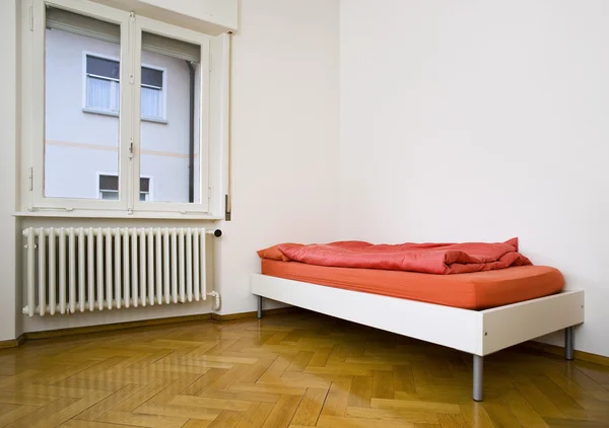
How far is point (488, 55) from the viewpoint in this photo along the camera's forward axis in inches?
97.7

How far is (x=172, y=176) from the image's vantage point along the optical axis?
294cm

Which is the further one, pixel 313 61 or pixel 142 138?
pixel 313 61

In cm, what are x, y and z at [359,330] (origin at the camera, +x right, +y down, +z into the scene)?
(36, 77, 268)

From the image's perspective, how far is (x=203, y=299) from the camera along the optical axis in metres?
2.93

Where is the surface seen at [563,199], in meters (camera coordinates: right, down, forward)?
(1.35, -0.08, 2.12)

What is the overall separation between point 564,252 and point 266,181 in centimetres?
203

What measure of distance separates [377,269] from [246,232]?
1.33m

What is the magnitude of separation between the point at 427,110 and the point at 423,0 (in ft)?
2.65

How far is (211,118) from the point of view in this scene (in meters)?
3.06

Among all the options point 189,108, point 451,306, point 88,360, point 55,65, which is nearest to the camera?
point 451,306

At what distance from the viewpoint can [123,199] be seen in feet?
8.91

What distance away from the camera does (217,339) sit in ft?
7.97

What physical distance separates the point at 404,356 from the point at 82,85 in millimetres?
2551

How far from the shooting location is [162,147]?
291cm

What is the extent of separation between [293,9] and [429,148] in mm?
1658

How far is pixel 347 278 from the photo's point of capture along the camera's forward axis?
84.0 inches

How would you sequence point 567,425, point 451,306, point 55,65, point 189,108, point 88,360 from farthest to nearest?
1. point 189,108
2. point 55,65
3. point 88,360
4. point 451,306
5. point 567,425

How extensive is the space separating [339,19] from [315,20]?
0.30 meters

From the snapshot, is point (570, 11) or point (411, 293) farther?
point (570, 11)

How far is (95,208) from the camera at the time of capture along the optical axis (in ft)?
8.58

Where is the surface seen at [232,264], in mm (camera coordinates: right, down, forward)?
(-529, 371, 3006)
